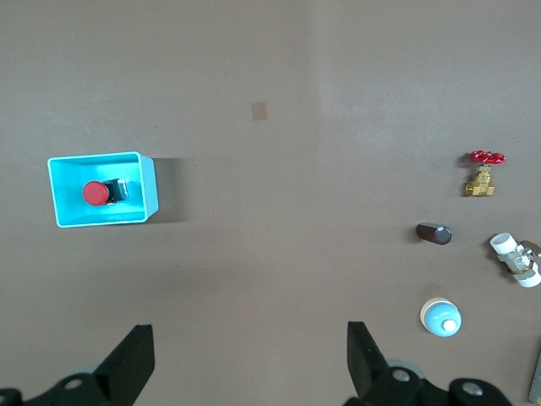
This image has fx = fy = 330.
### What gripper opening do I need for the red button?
Approx. 1.5 inches.

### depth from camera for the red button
Approx. 19.2 inches.

